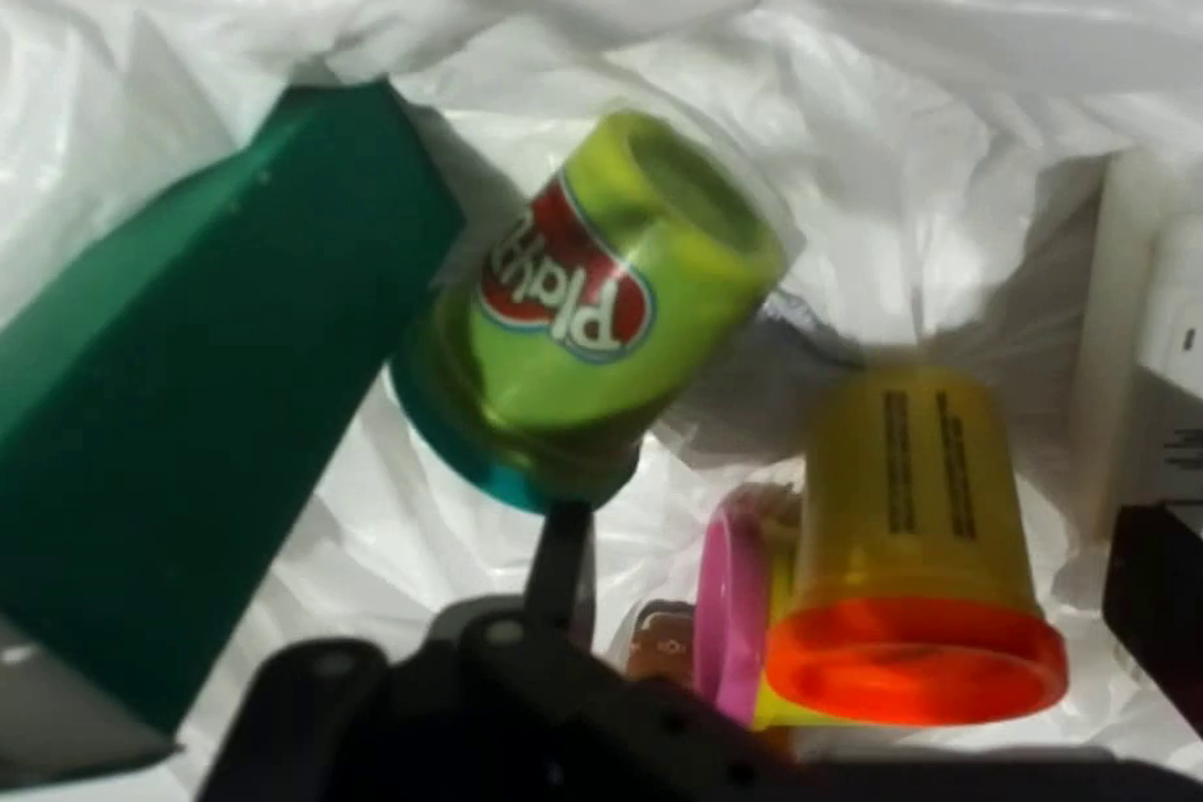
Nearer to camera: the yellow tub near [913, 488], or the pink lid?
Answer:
The yellow tub
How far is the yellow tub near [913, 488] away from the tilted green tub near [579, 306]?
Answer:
67 millimeters
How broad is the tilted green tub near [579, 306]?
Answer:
38 millimeters
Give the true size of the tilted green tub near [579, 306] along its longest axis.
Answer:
66 millimeters
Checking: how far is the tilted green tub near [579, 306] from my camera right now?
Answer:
148 millimeters
